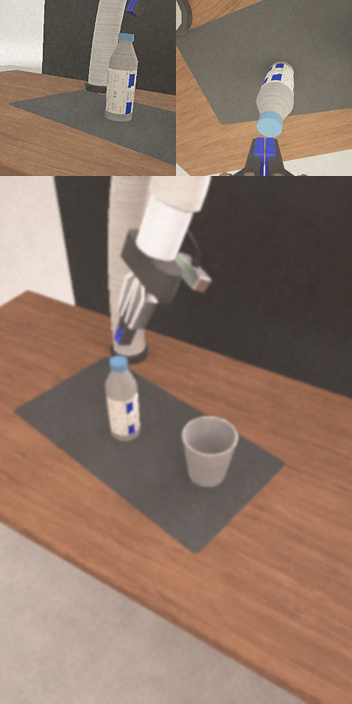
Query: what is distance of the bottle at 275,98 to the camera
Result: Approximately 18.7 cm.
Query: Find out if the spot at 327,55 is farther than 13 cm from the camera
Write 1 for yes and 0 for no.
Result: 1
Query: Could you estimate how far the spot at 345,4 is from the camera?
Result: Approximately 23.5 cm.
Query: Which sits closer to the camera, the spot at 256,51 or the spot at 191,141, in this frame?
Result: The spot at 256,51.
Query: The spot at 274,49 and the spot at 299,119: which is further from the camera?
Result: The spot at 299,119.
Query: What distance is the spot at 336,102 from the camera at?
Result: Approximately 32.0 cm.
